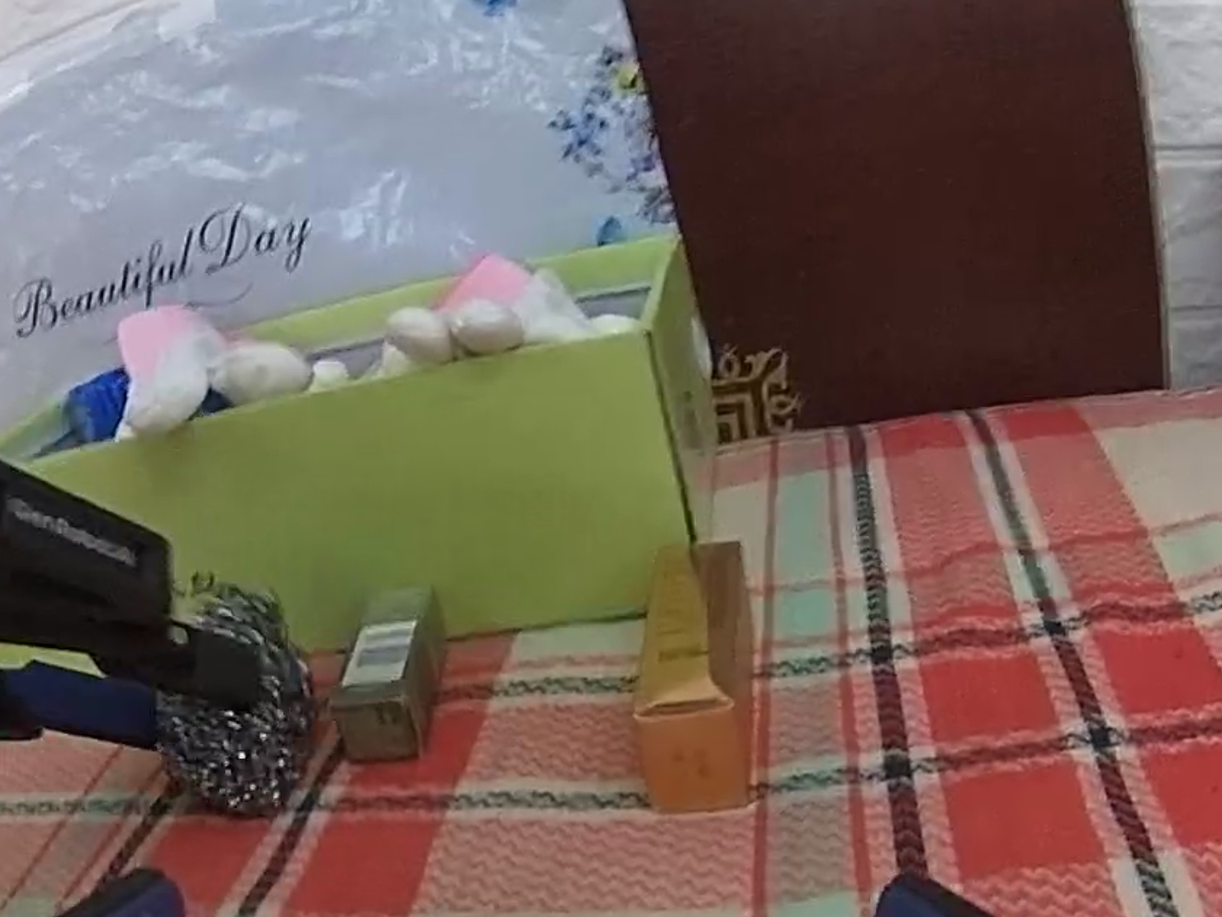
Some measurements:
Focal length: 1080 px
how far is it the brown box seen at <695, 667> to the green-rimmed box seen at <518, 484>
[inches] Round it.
~4 inches
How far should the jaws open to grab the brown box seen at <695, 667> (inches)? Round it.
~1 inch
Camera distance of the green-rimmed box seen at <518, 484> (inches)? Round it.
~12 inches
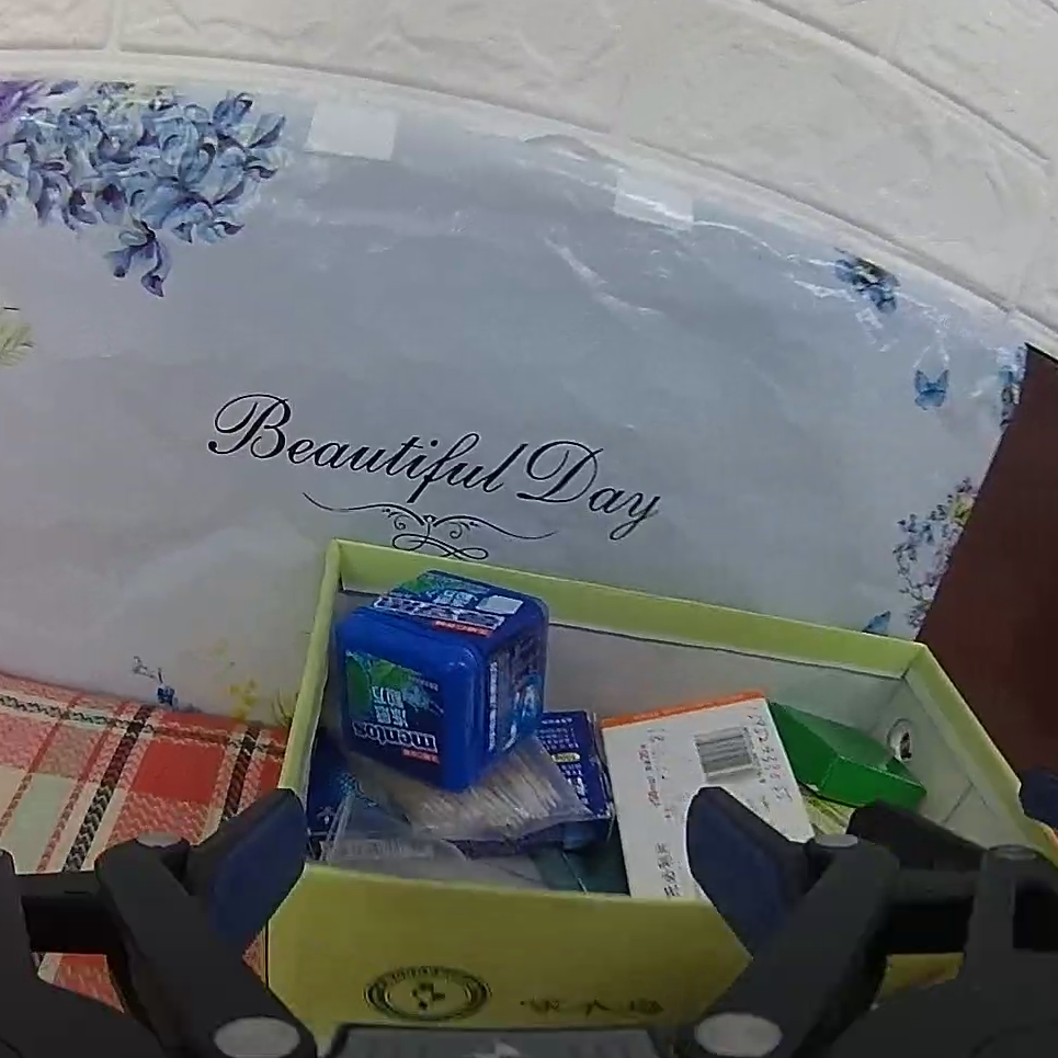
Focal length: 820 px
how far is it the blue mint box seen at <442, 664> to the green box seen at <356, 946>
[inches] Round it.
~4 inches
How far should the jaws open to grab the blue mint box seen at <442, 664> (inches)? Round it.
~3 inches
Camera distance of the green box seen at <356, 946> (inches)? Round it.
~8 inches
